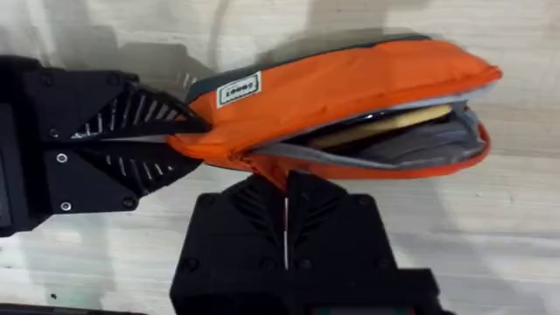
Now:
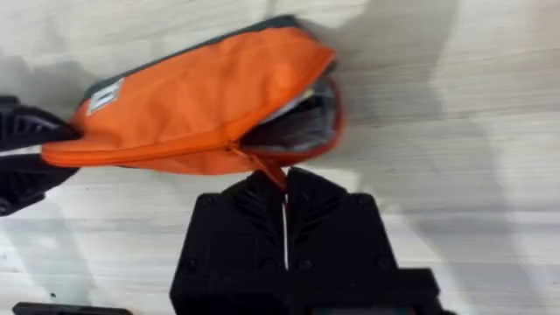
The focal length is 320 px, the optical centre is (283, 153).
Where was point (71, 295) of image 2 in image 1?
[78, 297]
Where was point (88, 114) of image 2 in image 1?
[218, 106]
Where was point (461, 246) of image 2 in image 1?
[511, 266]
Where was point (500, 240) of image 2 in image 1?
[545, 263]
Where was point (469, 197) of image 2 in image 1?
[531, 224]
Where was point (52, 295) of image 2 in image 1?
[53, 296]
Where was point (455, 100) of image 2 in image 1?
[547, 141]
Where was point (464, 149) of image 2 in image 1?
[540, 183]
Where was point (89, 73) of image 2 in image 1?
[195, 59]
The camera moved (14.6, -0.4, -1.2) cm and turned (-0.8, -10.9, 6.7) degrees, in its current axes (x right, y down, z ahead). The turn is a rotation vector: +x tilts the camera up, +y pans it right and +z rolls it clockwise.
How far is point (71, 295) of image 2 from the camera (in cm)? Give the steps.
In image 1: (78, 297)
Lens distortion: small
Corrected for the turn = (78, 297) rotated by (0.8, 10.9, -6.7) degrees = (172, 297)
Shift in x = 172 − 71 = 101 px
Pixels from centre = 172 − 283 = -111 px
Depth = (focal length × move right − pixels from centre × move ahead) / shift = (320 × 14.6 − (-111) × (-1.2)) / 101 = (4672 − 133.2) / 101 = 4538.8 / 101 = 44.9 cm
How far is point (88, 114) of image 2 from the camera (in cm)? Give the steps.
In image 1: (218, 106)
Lens distortion: small
Corrected for the turn = (218, 106) rotated by (0.8, 10.9, -6.7) degrees = (274, 107)
Shift in x = 274 − 88 = 186 px
Pixels from centre = 274 − 283 = -9 px
Depth = (focal length × move right − pixels from centre × move ahead) / shift = (320 × 14.6 − (-9) × (-1.2)) / 186 = (4672 − 10.8) / 186 = 4661.2 / 186 = 25.1 cm
